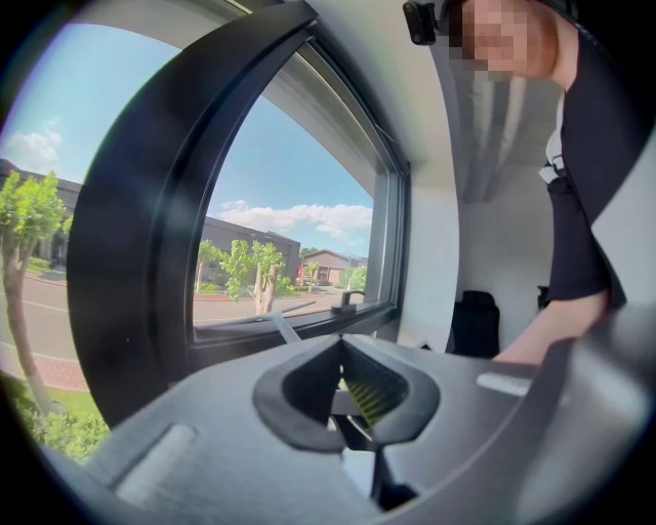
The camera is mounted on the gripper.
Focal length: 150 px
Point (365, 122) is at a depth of 19.4 inches.
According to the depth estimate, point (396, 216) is 30.3 inches from the camera.
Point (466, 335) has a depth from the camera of 40.9 inches.
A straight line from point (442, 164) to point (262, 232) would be 38.3 inches long.
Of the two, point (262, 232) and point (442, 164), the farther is point (442, 164).
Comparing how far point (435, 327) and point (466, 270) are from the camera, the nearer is point (435, 327).
